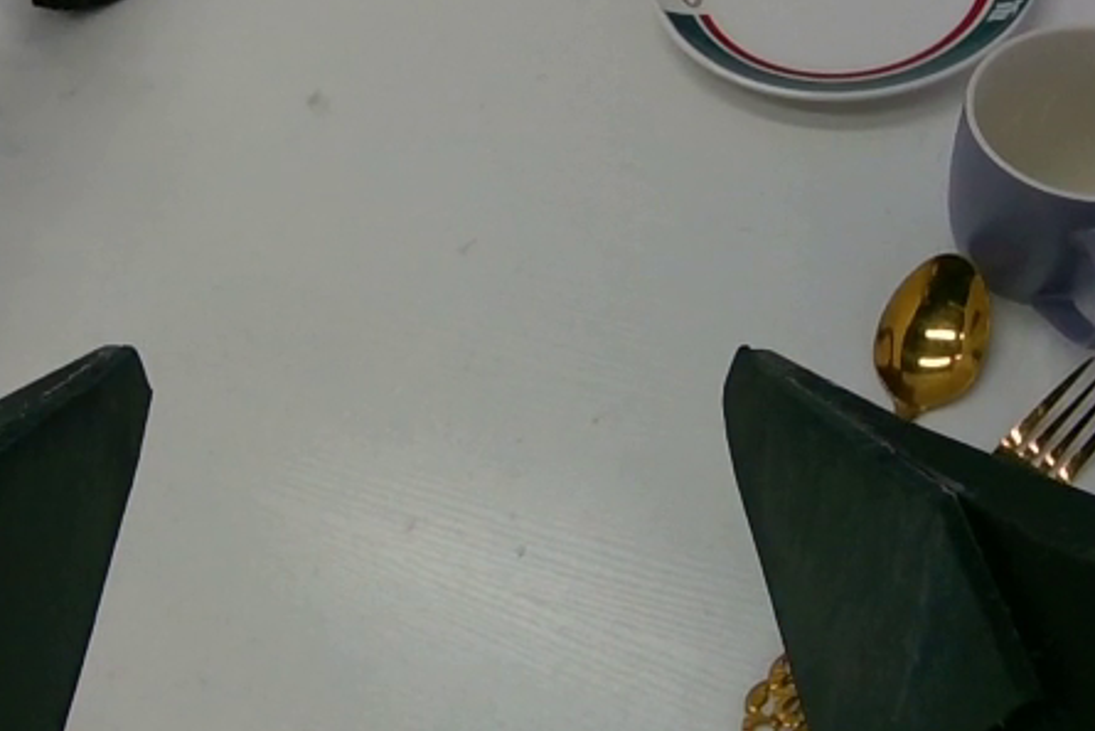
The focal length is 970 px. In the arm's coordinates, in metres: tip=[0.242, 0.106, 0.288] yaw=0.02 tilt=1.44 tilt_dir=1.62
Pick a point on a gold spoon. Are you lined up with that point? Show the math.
Gold spoon: pixel (933, 331)
Going straight down, the gripper lands at: (633, 665)
Offset right in the picture ≈ 0.139 m
Offset up in the picture ≈ 0.117 m
Picture right, in the arm's axes = (cos(yaw), sin(yaw)) = (cos(0.02), sin(0.02)) = (1.000, 0.020)
Picture up, in the arm's axes = (-sin(yaw), cos(yaw)) = (-0.020, 1.000)
Move = offset right × picture right + offset up × picture up = 0.139 × (1.000, 0.020) + 0.117 × (-0.020, 1.000) = (0.137, 0.120) m
New position = tip + move = (0.242, 0.106) + (0.137, 0.120) = (0.379, 0.226) m
Length of the move = √(0.137² + 0.120²) = 0.182 m
Lined up (within 0.02 m)? 0.182 ≥ 0.02, so no
